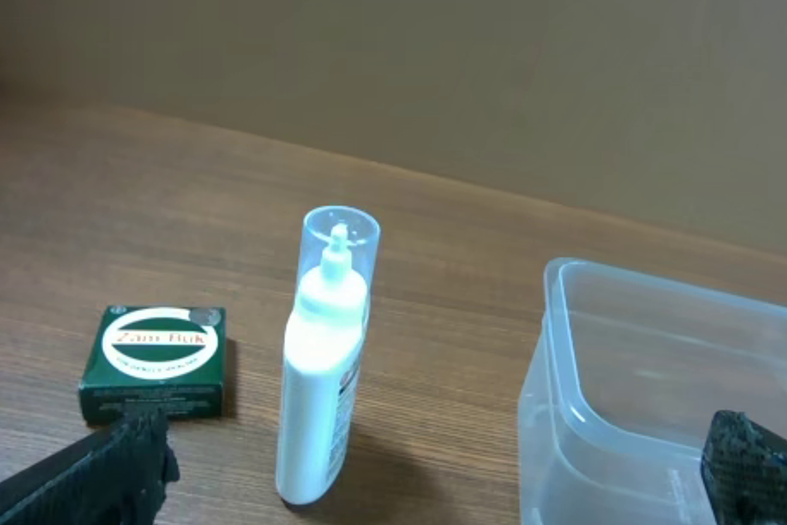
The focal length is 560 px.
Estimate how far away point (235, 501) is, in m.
0.253
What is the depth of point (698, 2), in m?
0.507
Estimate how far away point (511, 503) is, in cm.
28.3
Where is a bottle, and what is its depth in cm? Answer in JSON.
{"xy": [326, 325], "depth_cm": 21.2}
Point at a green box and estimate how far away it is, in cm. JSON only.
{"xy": [155, 368], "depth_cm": 27.6}
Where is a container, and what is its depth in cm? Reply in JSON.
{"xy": [662, 350], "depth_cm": 32.8}
